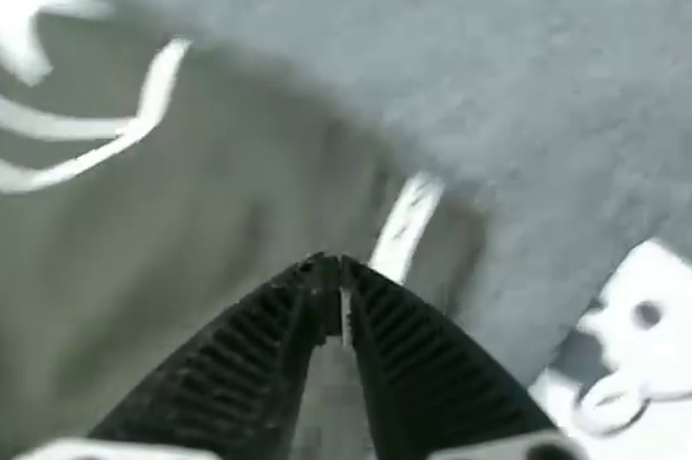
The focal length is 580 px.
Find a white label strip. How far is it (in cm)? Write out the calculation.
Position in the image: (403, 229)
Opposite edges: (387, 217), (423, 232)
Apparent size = sqrt((423 - 387)^2 + (232 - 217)^2) = 39 px
Physical size ≈ 1.3 cm
Depth = focal length * physical size / apparent size = 580 * 1.3 / 39 = 19.3 cm
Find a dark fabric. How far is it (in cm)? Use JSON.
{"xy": [166, 226], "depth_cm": 19.0}
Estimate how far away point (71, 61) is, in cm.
17.9
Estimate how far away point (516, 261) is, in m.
0.20
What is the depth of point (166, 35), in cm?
17.8
